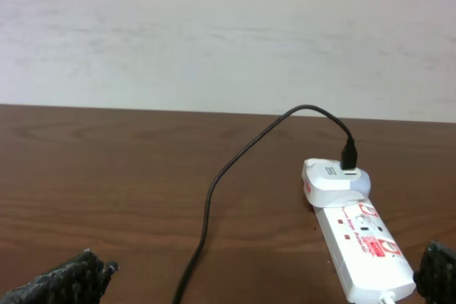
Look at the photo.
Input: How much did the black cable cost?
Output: The photo doesn't show the cable's price, so I can't tell.
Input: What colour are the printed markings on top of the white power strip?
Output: The markings on the power strip are red.
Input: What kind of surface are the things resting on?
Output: A brown wooden surface
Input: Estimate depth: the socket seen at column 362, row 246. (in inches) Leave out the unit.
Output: 12.0
